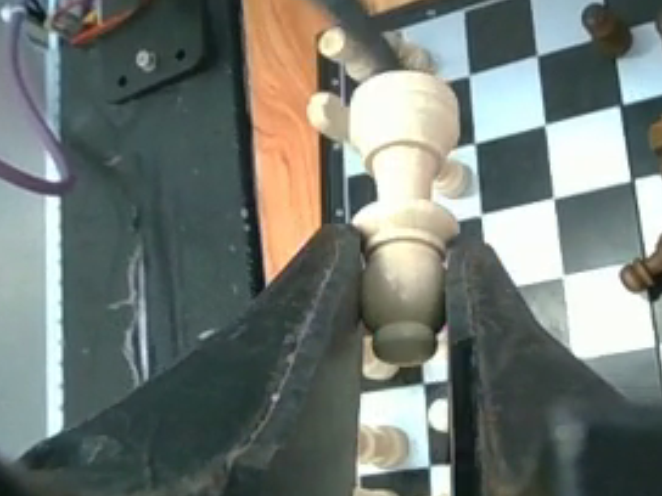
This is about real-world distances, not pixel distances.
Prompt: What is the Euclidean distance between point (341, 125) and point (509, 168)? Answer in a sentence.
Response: Measured point to point, point (341, 125) and point (509, 168) are 7.5 cm apart.

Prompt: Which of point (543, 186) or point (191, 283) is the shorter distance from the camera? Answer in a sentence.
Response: In the depth comparison of point (543, 186) and point (191, 283), the closer one is point (543, 186).

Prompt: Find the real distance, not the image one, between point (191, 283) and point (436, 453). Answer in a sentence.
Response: From point (191, 283) to point (436, 453) it is 16.9 cm.

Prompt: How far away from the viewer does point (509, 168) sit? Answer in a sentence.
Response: Along the camera's viewing axis, point (509, 168) is 42.0 cm out.

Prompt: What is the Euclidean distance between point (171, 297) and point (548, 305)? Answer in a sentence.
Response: As the crow flies, point (171, 297) to point (548, 305) is 20.6 cm.

